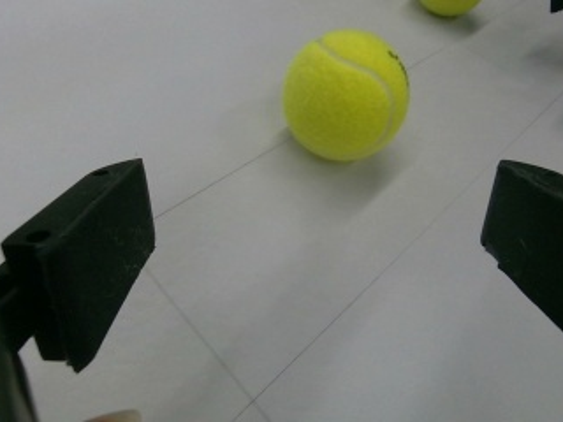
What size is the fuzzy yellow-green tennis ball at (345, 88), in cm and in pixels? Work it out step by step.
Physical size ≈ 6.2 cm
Endpoints: (345, 30), (345, 160)
Size in pixels = 160 - 30 = 130 px
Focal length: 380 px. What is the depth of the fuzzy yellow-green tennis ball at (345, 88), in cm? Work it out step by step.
Depth = focal length × physical size / size in pixels = 380 × 6.2 / 130 = 18.1 cm
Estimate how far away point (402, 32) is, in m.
0.32
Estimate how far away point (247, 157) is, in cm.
21.4
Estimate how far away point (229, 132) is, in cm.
22.3
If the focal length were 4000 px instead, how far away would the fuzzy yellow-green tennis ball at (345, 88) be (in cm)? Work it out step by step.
Depth = focal length × physical size / size in pixels = 4000 × 6.2 / 130 = 190.8 cm
